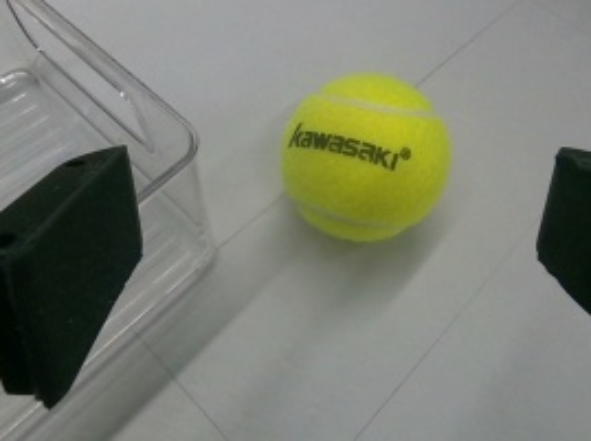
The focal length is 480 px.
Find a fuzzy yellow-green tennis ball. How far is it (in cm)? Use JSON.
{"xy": [365, 156], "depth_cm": 16.1}
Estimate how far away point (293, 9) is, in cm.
28.0
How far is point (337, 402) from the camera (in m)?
0.176
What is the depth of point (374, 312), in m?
0.194
